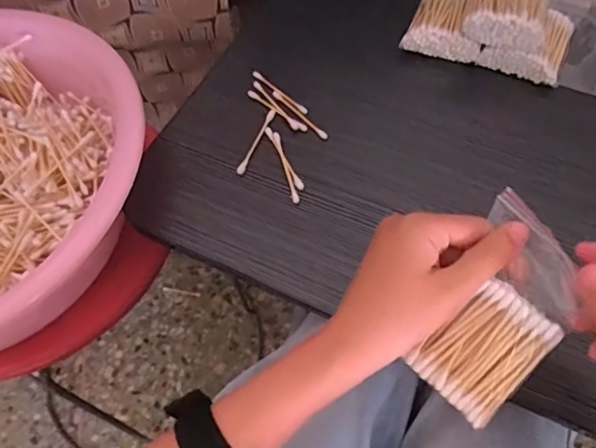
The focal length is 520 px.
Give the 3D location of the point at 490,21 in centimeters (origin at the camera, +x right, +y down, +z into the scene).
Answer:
(15.6, -16.4, 42.5)

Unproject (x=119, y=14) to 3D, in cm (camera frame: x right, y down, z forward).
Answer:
(-21.7, -25.5, 63.8)

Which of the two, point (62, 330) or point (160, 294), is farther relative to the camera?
point (160, 294)

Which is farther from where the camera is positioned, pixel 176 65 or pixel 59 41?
pixel 176 65

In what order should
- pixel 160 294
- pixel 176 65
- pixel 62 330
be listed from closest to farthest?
pixel 62 330, pixel 176 65, pixel 160 294

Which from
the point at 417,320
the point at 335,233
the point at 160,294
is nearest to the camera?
the point at 417,320

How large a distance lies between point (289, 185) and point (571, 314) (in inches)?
8.61

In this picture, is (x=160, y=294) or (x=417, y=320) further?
(x=160, y=294)

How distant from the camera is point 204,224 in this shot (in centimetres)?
41.2

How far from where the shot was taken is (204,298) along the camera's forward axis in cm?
92.1

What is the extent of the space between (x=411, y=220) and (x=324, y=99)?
0.216m

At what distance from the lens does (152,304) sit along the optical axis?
0.926 meters

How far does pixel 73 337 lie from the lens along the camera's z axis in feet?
1.440

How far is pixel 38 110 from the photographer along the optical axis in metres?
0.467

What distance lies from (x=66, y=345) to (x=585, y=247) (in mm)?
391

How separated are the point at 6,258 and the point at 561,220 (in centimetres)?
42.1

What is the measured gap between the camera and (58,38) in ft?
1.510

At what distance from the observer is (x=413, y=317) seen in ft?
0.908

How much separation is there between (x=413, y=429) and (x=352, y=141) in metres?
0.229

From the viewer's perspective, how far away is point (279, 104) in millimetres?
459

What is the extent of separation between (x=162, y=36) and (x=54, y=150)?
1.002ft

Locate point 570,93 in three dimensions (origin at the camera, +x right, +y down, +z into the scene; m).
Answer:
(0.230, -0.110, 0.441)

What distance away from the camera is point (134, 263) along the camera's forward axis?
18.05 inches
